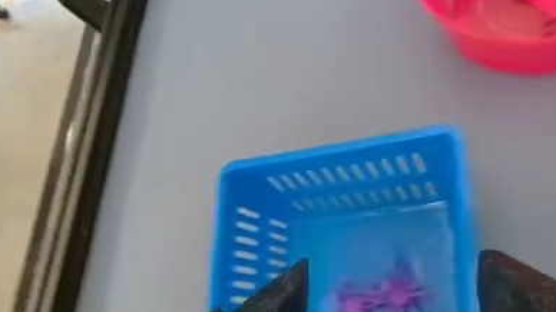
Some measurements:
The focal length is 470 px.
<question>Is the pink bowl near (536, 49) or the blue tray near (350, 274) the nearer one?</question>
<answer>the pink bowl</answer>
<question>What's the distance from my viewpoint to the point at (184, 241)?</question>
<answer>around 0.292 m</answer>
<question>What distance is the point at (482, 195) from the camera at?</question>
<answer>around 0.215 m</answer>
